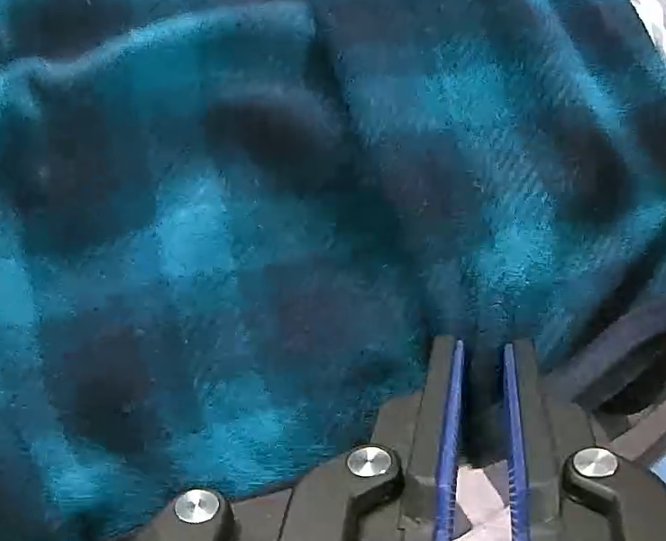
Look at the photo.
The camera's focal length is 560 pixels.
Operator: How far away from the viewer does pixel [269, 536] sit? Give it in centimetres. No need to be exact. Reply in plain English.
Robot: The camera is separated from pixel [269, 536] by 8 cm.
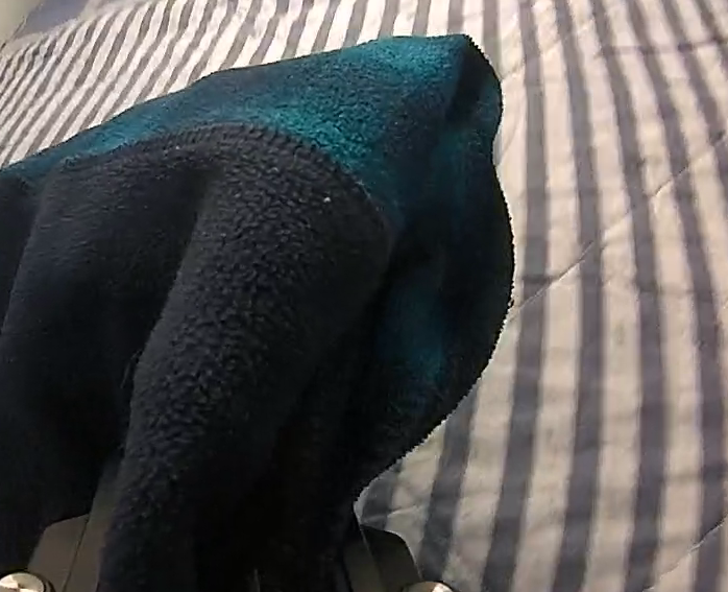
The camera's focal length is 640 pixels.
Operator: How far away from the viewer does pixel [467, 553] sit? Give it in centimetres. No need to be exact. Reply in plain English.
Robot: The camera is separated from pixel [467, 553] by 20 cm.
